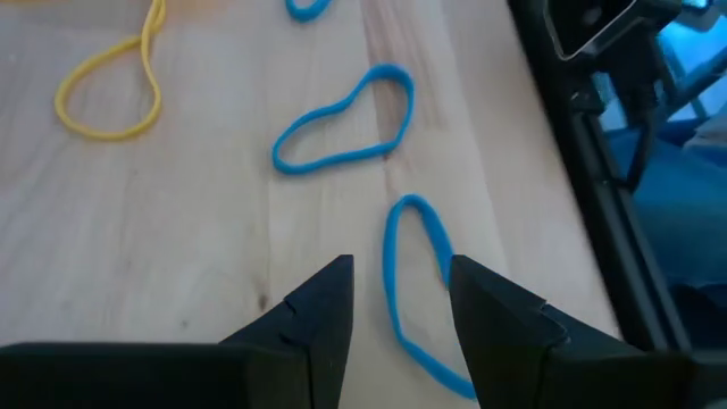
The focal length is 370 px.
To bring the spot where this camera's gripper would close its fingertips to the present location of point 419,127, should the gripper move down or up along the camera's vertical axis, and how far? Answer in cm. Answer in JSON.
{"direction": "up", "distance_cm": 5.6}

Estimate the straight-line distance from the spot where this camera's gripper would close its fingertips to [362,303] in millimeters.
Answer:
29

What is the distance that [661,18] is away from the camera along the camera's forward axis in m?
0.16

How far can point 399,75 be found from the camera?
17.2cm

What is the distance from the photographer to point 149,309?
115mm

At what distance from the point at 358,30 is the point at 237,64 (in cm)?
6.3

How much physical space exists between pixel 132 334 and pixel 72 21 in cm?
12.9

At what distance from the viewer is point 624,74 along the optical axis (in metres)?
0.17

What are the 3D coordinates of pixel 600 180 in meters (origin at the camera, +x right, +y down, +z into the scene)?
(0.114, -0.014, 0.179)

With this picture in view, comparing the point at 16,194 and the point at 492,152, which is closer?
the point at 16,194

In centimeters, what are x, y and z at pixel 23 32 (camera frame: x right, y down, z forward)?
(-13.2, -6.8, 14.1)

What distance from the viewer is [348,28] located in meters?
0.18

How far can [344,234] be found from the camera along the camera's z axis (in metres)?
0.14

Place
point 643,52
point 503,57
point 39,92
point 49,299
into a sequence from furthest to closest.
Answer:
1. point 503,57
2. point 643,52
3. point 39,92
4. point 49,299

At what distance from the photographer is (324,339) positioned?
0.07m

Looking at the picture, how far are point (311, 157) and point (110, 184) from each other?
0.234ft

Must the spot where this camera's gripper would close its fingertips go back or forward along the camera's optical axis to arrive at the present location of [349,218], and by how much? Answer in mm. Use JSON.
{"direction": "forward", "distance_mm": 32}

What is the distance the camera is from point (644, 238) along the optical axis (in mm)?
171

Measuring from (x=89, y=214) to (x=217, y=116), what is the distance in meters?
0.06

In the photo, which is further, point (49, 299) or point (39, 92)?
point (39, 92)

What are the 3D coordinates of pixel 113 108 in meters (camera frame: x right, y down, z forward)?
(-0.096, -0.038, 0.137)

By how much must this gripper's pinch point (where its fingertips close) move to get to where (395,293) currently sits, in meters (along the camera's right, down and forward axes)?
(0.000, 0.012, 0.024)

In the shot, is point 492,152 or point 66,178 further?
point 492,152

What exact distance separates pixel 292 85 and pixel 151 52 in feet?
0.19

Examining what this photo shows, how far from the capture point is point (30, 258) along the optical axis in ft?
0.37

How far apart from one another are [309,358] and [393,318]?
0.08 meters

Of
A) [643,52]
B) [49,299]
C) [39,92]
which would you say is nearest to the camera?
[49,299]
